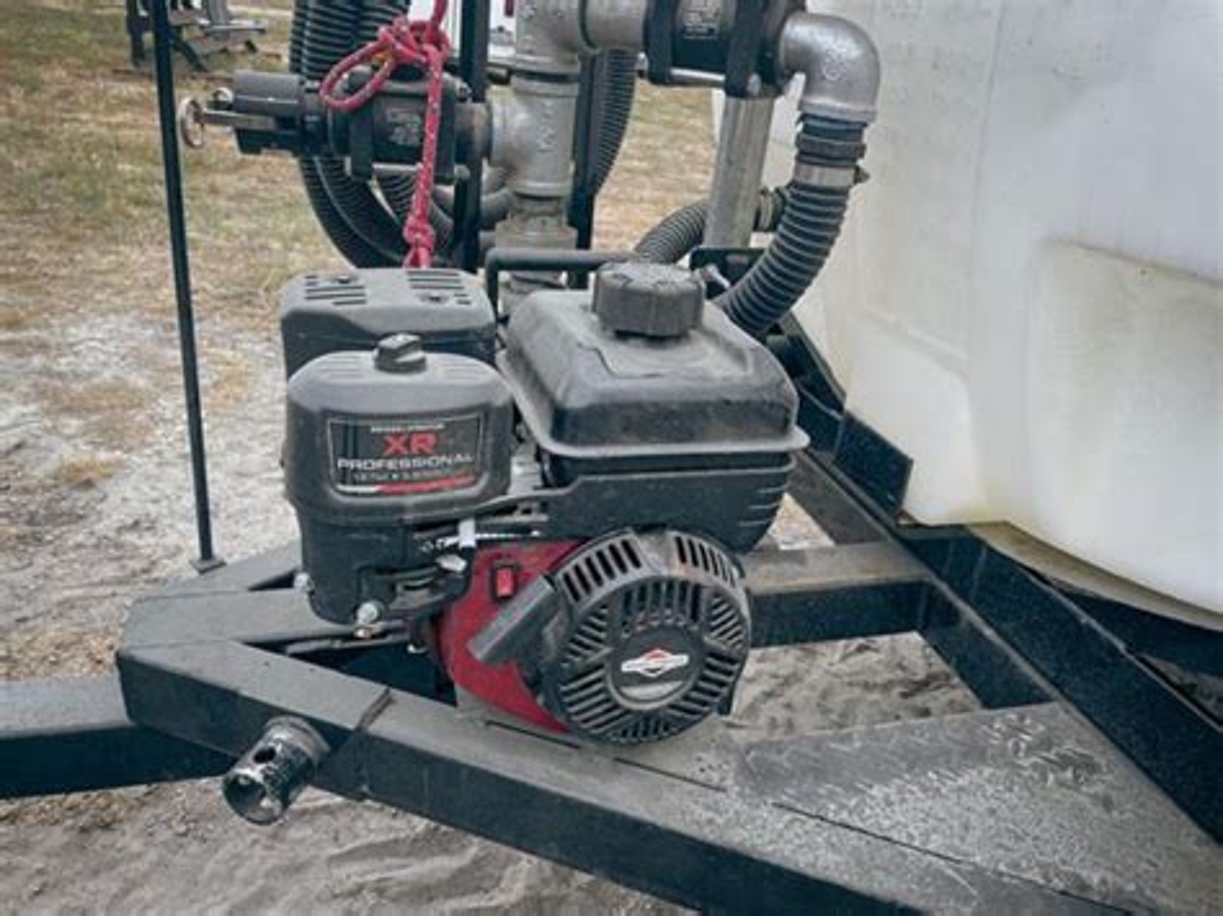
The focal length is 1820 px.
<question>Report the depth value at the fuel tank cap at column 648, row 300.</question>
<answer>The depth is 121.3 cm.</answer>
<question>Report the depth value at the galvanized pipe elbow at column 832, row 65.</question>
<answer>The depth is 132.9 cm.</answer>
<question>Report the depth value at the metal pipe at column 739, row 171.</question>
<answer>The depth is 161.8 cm.</answer>
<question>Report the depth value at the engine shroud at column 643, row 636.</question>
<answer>The depth is 117.2 cm.</answer>
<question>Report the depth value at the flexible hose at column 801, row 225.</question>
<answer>The depth is 136.2 cm.</answer>
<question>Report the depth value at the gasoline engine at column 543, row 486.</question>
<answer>The depth is 120.1 cm.</answer>
